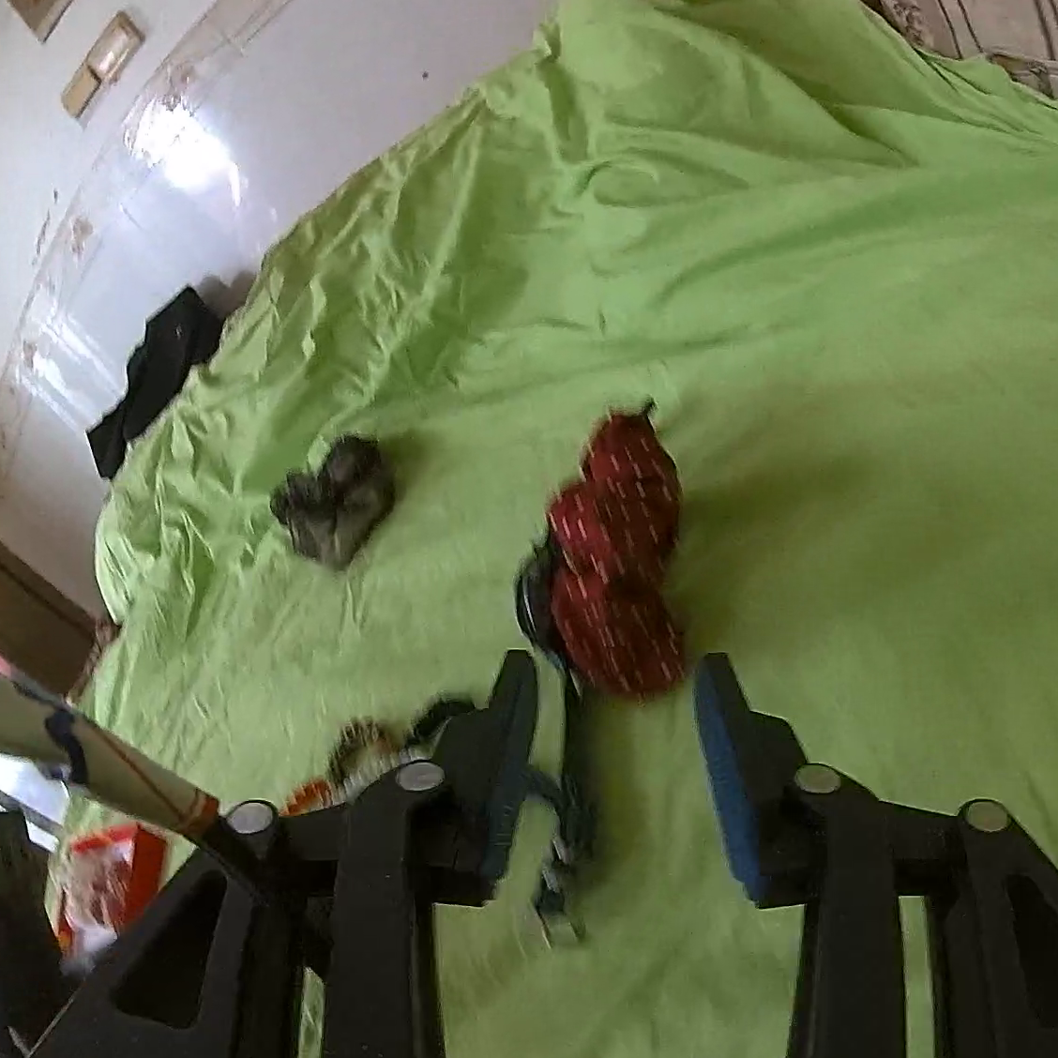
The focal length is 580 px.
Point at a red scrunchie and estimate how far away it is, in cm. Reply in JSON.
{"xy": [620, 566], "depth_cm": 16.2}
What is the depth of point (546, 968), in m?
0.138
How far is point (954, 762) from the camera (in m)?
0.115
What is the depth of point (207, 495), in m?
0.491
